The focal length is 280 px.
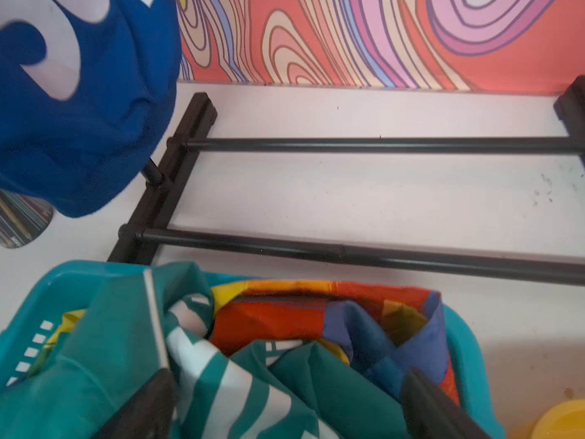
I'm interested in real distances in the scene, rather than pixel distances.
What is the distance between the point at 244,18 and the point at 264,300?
1.665 ft

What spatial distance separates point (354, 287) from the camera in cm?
18.5

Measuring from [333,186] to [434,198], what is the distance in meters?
0.129

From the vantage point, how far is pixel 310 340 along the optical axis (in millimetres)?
174

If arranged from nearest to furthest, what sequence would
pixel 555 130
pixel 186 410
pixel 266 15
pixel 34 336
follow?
pixel 186 410
pixel 34 336
pixel 555 130
pixel 266 15

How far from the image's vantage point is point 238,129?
49.2cm

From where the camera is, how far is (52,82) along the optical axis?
0.220 m

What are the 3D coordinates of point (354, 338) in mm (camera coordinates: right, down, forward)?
(40, 72, 179)

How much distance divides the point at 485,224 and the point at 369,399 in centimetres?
27.2

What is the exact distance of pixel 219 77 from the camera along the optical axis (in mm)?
611

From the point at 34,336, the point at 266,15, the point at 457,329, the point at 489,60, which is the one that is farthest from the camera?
the point at 266,15

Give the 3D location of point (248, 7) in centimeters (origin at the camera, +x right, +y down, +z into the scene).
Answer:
(-7.8, -34.5, 49.2)

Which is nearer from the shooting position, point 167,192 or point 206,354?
point 206,354

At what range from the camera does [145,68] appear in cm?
27.7

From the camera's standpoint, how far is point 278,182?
412 mm

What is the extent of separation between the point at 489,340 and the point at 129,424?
308 mm

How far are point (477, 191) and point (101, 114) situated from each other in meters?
0.424

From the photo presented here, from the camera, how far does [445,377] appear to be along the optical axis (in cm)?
15.7

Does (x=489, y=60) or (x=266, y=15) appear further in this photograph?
(x=266, y=15)

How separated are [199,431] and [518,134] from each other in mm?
490

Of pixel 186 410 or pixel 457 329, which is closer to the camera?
pixel 186 410

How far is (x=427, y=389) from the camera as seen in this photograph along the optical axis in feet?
0.263

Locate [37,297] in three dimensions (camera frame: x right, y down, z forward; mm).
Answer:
(-229, 66, 243)
